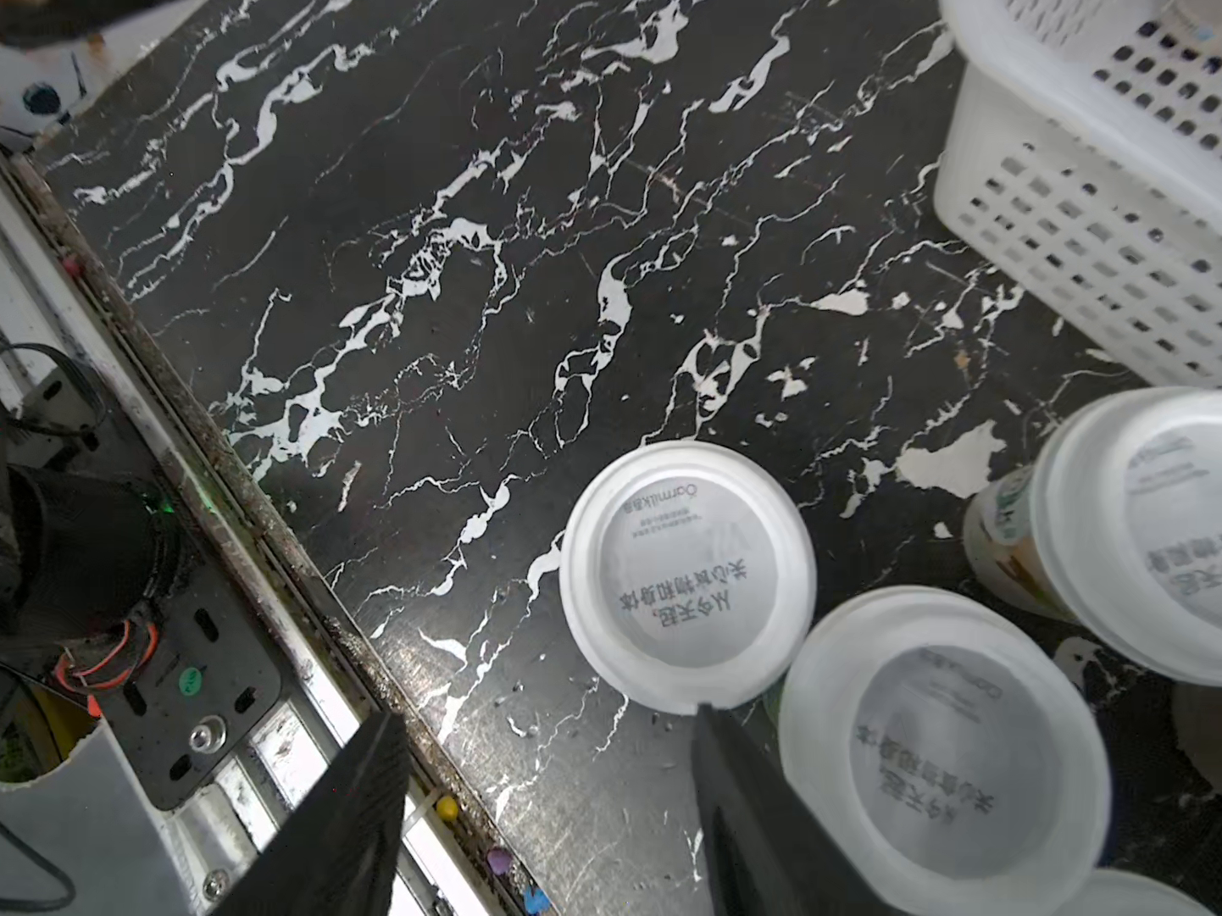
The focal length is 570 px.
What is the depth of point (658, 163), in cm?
27.8
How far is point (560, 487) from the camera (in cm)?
24.5
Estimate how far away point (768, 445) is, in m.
0.24
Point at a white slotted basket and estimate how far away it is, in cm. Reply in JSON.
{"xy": [1082, 190], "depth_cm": 17.4}
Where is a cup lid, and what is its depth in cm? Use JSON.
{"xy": [686, 573], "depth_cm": 16.4}
